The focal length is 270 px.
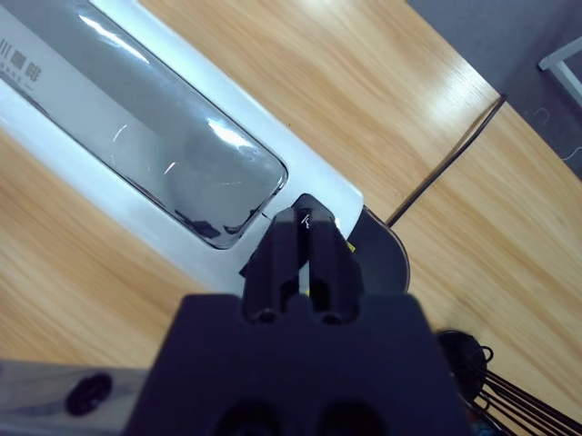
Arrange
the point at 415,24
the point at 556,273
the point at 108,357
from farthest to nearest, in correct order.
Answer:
the point at 556,273 > the point at 415,24 > the point at 108,357

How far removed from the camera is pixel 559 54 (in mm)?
1174

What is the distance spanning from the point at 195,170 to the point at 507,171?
0.441 meters

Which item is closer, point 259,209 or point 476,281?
point 259,209

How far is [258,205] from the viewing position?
0.121m

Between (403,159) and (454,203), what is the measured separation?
0.313ft

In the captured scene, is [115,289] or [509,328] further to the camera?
[509,328]

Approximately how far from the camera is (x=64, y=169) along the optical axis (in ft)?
0.404

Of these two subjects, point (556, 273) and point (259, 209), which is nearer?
point (259, 209)

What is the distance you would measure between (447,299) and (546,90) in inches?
61.10

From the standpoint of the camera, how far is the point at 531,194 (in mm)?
391

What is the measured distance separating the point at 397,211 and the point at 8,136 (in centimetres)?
47.9

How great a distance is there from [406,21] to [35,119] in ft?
1.432

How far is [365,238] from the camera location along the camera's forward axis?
180 mm

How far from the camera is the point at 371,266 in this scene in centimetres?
18.1

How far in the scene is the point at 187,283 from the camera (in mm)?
324

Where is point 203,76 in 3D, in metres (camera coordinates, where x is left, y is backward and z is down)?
(0.044, -0.125, -0.072)

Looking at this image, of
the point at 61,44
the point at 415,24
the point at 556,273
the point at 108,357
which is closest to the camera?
the point at 61,44

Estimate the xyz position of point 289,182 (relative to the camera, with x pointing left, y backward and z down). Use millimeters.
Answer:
(4, -123, -22)

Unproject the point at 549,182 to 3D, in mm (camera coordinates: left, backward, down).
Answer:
(-375, -396, -73)

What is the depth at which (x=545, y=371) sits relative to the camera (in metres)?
0.393

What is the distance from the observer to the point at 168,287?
1.054 ft

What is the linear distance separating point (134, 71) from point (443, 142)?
0.376m
